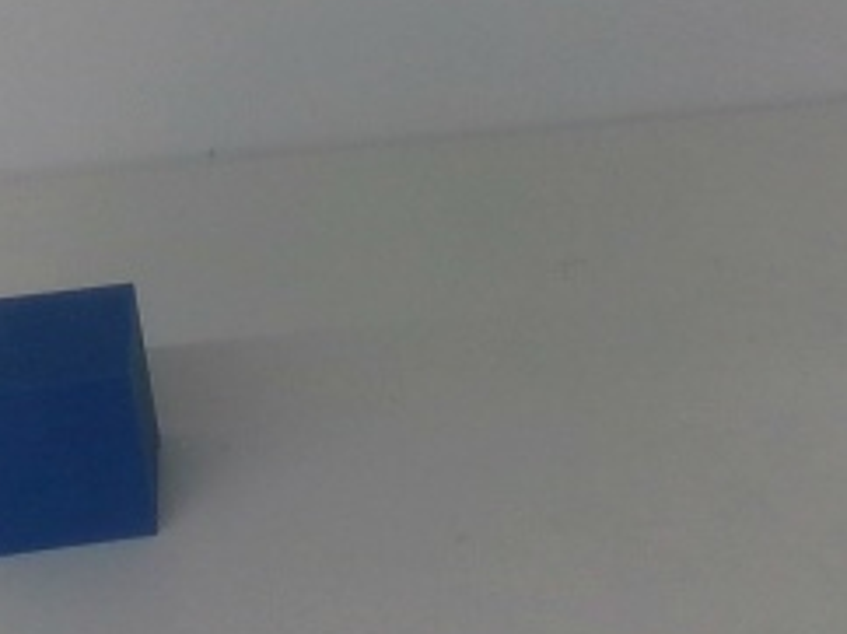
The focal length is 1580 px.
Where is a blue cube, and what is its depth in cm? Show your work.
Position in the image: (47, 429)
Endpoints: (28, 297), (62, 547)
Size in the image = sqrt((62 - 28)^2 + (547 - 297)^2) = 252 px
Real size ≈ 6.8 cm
Distance = focal length * real size / size in the image = 1580 * 6.8 / 252 = 42.6 cm
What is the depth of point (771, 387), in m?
0.465
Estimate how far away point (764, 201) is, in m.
0.573
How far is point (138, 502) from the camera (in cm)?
41.8
